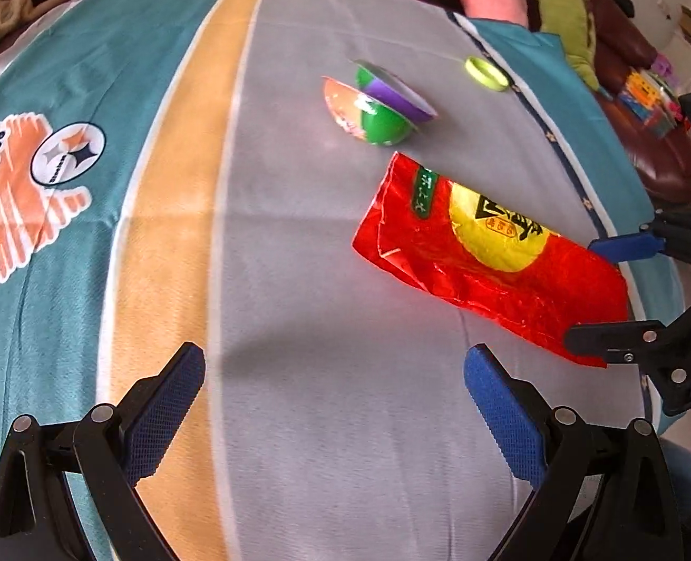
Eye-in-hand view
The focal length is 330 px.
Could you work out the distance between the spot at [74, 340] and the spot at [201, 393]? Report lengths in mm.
66 mm or so.
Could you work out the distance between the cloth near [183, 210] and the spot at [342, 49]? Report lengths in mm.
220 mm or so.
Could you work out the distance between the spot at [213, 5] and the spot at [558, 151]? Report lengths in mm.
424 mm or so.
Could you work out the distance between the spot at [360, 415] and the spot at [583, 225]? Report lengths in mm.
253 mm or so.
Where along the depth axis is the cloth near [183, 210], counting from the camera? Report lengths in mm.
About 143 mm.
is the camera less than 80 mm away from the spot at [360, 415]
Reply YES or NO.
NO
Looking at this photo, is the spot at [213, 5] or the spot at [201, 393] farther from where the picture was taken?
It would be the spot at [213, 5].
